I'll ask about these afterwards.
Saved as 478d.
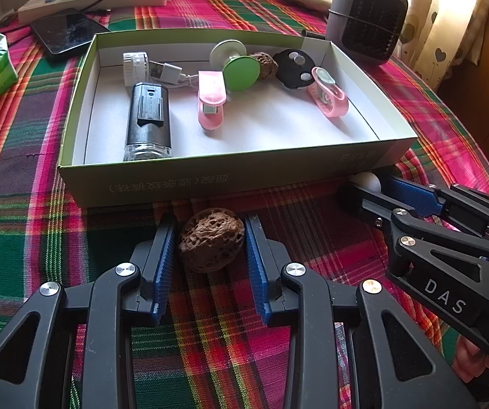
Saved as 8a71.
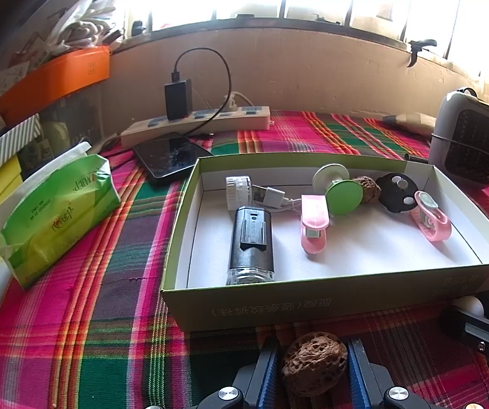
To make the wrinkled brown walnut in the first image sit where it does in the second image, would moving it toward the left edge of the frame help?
No
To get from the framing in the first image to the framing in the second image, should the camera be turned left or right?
Left
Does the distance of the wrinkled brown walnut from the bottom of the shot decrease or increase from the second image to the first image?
Increase
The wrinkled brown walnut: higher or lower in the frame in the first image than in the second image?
Higher
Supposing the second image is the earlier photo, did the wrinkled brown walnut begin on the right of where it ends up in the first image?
Yes
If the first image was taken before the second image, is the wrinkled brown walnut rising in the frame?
No
